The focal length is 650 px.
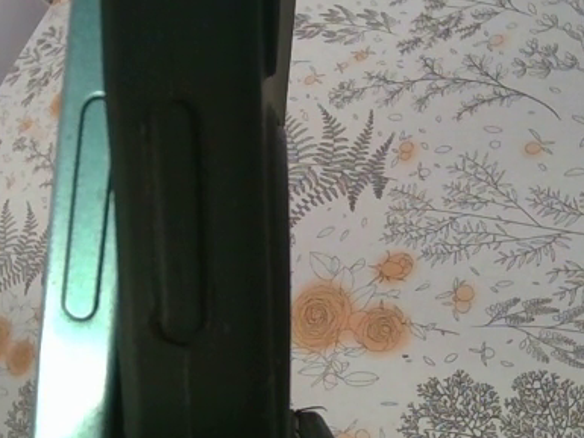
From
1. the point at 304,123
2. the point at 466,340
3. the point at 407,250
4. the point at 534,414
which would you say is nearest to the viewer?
the point at 534,414

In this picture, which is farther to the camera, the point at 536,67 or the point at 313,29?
the point at 313,29

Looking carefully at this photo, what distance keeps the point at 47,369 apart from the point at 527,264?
348 millimetres

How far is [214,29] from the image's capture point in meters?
0.046

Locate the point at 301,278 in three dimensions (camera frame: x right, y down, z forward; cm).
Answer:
(0.5, 3.8, 42.3)

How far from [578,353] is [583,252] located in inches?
2.18

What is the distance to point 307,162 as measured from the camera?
0.463 meters

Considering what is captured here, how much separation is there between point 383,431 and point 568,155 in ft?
0.621

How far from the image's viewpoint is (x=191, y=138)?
46mm

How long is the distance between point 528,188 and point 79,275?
0.368m

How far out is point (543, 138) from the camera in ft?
1.292

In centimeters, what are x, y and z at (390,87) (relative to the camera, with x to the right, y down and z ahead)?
(6.8, -9.2, 46.0)

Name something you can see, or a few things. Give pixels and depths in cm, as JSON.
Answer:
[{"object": "black case", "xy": [194, 231], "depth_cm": 4.7}]

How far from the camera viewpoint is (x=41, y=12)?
0.771 metres

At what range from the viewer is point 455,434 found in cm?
34.2

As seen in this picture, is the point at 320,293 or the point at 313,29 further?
the point at 313,29

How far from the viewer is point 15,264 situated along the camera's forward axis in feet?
1.805

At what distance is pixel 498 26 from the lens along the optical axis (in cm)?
44.4
